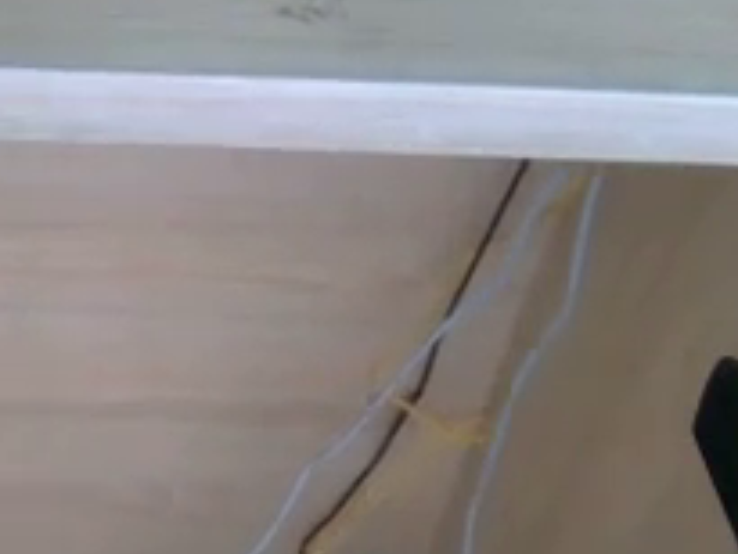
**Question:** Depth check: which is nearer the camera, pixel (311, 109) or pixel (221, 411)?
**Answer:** pixel (311, 109)

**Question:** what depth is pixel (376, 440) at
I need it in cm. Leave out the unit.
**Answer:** 109.9

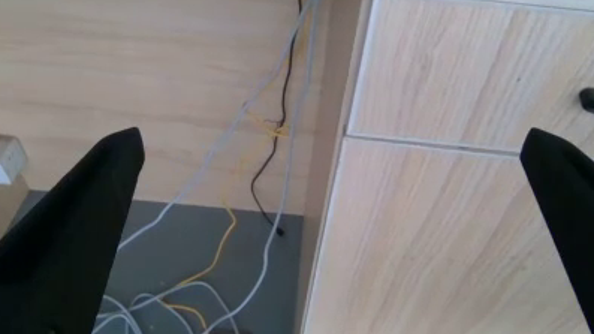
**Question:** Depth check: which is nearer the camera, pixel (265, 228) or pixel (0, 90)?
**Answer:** pixel (0, 90)

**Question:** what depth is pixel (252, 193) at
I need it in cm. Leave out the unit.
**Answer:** 126.4

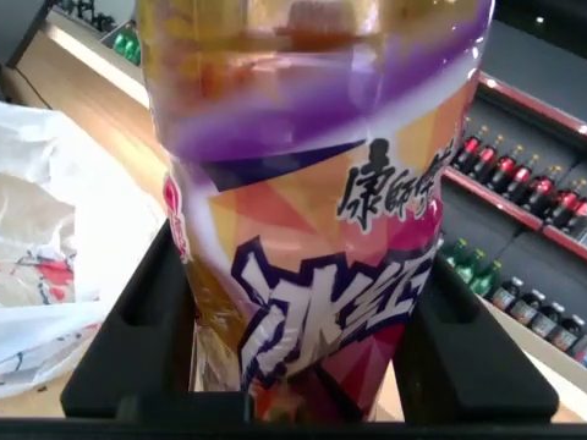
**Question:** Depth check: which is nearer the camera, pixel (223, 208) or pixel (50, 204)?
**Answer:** pixel (223, 208)

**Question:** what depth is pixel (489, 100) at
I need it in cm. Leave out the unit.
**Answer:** 217.0

